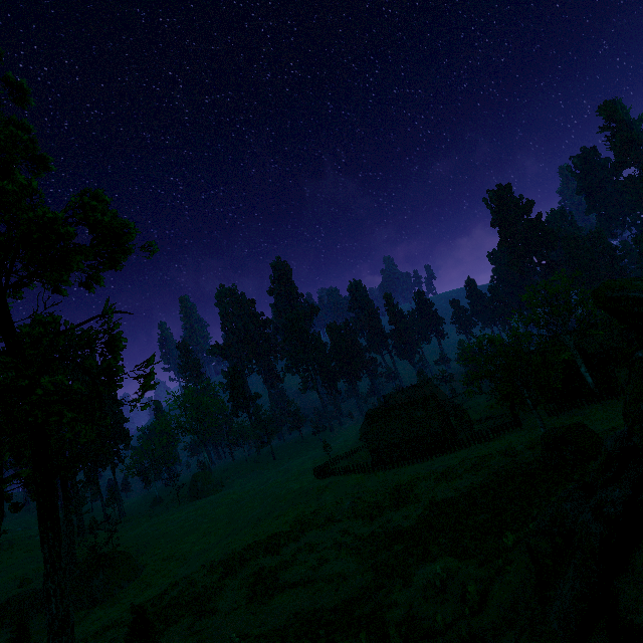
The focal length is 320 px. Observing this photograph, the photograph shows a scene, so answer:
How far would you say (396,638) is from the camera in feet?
33.2

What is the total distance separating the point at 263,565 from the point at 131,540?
37.9 metres

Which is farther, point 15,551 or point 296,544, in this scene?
point 15,551

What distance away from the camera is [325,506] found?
34344 mm

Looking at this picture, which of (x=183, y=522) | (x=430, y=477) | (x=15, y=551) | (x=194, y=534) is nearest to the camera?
(x=430, y=477)

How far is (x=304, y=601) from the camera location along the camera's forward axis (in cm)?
1831

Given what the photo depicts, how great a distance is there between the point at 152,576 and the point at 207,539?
23.5 feet

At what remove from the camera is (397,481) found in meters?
35.3

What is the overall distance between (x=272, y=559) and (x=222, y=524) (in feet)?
68.1

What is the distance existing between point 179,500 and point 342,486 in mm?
47438

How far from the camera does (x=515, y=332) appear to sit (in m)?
26.5

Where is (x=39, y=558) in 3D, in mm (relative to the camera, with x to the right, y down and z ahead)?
(-45718, 38384, 52156)

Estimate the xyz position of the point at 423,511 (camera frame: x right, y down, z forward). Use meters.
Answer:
(8.25, 15.41, 26.02)

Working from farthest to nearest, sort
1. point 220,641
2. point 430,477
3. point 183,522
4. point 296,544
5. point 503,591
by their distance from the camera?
point 183,522
point 430,477
point 296,544
point 220,641
point 503,591

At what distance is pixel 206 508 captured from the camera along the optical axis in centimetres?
5541

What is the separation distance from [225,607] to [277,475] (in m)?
46.1

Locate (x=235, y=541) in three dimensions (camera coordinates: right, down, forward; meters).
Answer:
(-9.31, 23.79, 34.84)

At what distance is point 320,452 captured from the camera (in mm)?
73188

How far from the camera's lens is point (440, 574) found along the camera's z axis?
492 inches

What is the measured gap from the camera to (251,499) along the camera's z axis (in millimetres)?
52250

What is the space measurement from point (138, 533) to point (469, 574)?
59779mm

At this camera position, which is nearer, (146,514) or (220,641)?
(220,641)

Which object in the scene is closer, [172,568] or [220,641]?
[220,641]
